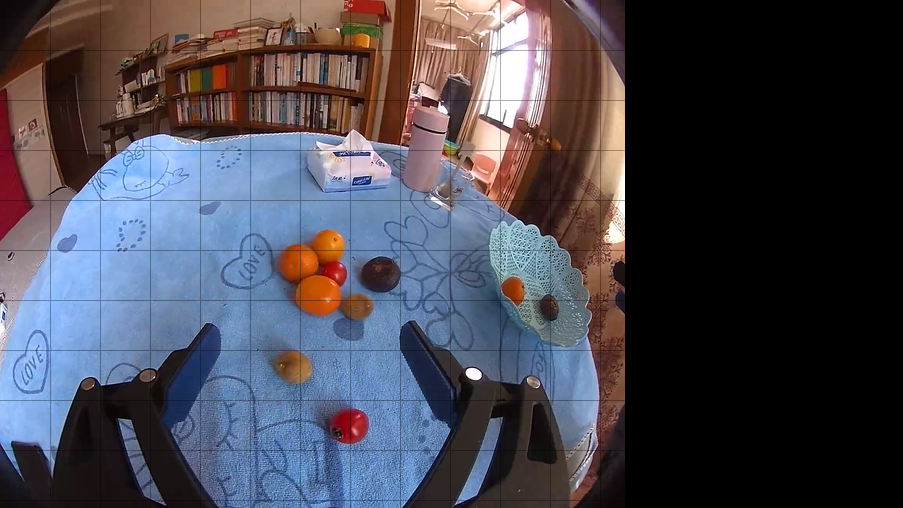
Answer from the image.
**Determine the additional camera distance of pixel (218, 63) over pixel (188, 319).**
By about 38.1 inches.

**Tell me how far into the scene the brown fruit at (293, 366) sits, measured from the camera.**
6.6 inches.

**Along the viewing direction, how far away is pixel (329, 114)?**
About 46.4 inches.

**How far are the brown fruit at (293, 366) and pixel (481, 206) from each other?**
approx 18.6 inches

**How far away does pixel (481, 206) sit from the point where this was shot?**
Looks like 15.6 inches.

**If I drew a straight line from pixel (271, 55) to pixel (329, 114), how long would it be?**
Close to 21.2 inches.

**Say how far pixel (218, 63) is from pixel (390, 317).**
Best guess: 72.3 inches.

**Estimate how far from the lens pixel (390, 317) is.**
8.9 inches, roughly.

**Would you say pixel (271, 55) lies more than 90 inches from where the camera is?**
No

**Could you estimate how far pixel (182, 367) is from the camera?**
2.8 inches, roughly.

